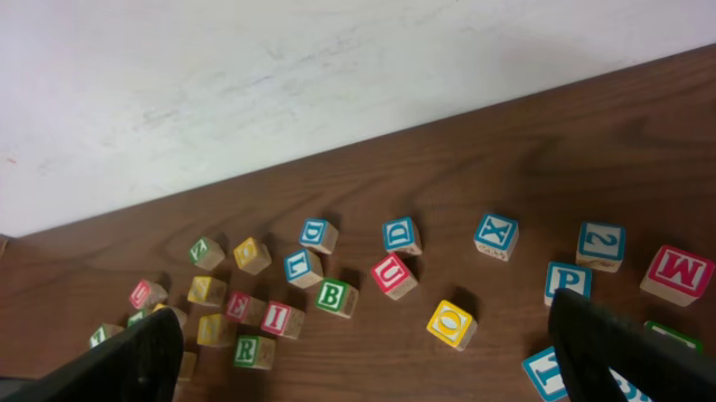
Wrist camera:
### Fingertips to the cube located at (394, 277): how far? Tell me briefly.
approx 10.1 inches

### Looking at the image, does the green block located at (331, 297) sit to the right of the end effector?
no

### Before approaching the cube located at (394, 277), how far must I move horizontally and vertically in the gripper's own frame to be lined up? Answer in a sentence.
You'd move 1.4 inches right and 5.5 inches down.

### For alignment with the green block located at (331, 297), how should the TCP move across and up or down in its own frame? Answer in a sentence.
You'd move 1.0 inches left and 6.7 inches down.

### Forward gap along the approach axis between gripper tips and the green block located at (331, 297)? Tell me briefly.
About 8.6 inches, forward only.

